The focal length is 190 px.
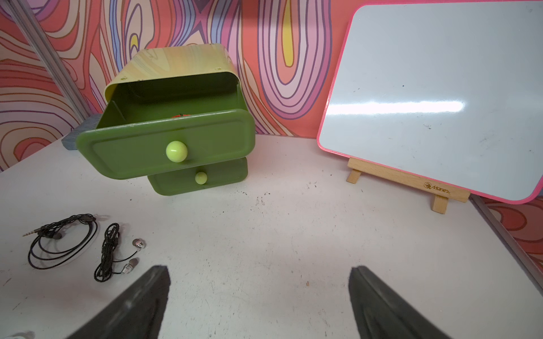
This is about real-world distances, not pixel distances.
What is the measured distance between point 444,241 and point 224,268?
1.218 feet

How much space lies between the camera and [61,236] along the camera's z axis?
0.356 meters

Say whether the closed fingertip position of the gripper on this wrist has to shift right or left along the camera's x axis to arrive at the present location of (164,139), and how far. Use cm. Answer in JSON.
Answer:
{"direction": "left", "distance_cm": 12.0}

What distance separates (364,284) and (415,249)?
0.323 meters

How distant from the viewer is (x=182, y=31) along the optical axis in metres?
0.506

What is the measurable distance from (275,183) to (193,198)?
184 mm

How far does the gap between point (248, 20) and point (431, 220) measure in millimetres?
562

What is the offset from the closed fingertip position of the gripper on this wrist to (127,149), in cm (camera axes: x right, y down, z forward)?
(-16.1, -7.3, 13.1)

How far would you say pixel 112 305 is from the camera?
0.069 m

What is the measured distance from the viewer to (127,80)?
27.1 centimetres

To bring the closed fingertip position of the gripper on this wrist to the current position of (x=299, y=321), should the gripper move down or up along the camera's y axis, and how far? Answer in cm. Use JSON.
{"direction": "down", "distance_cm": 13.8}

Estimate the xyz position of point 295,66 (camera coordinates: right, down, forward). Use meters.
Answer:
(0.089, -0.251, 0.500)

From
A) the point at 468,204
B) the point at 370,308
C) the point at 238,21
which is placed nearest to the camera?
the point at 370,308

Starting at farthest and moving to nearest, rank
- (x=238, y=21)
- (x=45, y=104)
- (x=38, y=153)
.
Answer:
(x=45, y=104)
(x=38, y=153)
(x=238, y=21)

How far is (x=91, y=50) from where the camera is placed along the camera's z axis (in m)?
0.578

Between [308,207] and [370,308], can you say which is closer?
[370,308]

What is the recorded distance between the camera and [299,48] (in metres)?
0.475

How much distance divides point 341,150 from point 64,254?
1.824 ft

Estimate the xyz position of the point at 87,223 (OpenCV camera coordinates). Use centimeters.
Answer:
(-34.3, 10.0, 37.2)

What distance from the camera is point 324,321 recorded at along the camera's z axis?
25.0cm

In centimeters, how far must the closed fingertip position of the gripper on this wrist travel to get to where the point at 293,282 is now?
22.4

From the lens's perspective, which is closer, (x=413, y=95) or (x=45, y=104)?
(x=413, y=95)

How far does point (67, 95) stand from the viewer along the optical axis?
0.657m

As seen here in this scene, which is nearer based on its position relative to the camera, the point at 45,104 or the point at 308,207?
the point at 308,207

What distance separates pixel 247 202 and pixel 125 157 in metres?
0.230

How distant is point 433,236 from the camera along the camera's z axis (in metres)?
0.329

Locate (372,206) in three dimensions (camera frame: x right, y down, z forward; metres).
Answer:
(0.222, 0.070, 0.380)
